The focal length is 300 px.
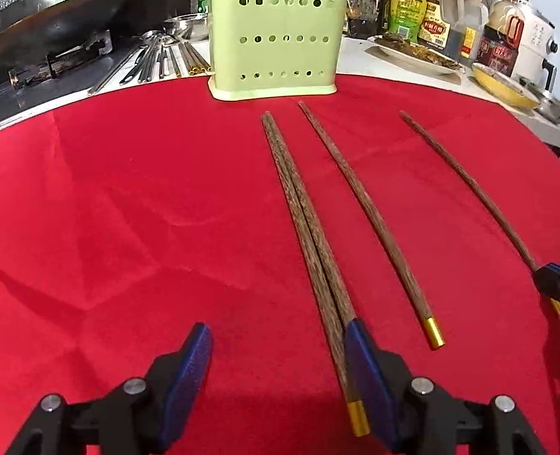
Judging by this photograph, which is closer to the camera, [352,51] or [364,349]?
[364,349]

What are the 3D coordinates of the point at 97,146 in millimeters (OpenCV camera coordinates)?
(-165, -78, 230)

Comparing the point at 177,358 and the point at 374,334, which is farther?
the point at 374,334

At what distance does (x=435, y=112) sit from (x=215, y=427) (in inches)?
15.35

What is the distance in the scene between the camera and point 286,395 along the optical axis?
10.9 centimetres

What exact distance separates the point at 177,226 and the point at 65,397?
0.11 meters

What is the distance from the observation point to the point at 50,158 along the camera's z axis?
0.724ft

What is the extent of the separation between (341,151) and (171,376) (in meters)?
0.20

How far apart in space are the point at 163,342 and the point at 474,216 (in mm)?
223

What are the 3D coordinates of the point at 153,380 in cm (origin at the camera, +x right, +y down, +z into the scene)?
(-3.8, 4.5, 7.6)

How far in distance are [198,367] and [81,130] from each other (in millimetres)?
284

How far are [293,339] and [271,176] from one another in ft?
0.38

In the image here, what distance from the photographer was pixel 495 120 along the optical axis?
1.158ft

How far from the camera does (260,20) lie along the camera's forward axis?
0.23 metres

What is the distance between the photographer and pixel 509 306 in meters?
0.14

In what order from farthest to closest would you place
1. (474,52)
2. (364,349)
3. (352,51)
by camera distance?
(474,52) → (352,51) → (364,349)

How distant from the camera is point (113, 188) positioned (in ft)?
0.63

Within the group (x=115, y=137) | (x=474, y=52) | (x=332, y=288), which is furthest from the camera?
(x=474, y=52)

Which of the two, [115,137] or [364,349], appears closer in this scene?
[364,349]

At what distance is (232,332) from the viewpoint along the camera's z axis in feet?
0.42

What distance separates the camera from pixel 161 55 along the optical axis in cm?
44.7

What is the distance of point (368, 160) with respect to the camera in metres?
0.23

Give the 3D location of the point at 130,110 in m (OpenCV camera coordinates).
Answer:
(-0.161, -0.132, 0.279)
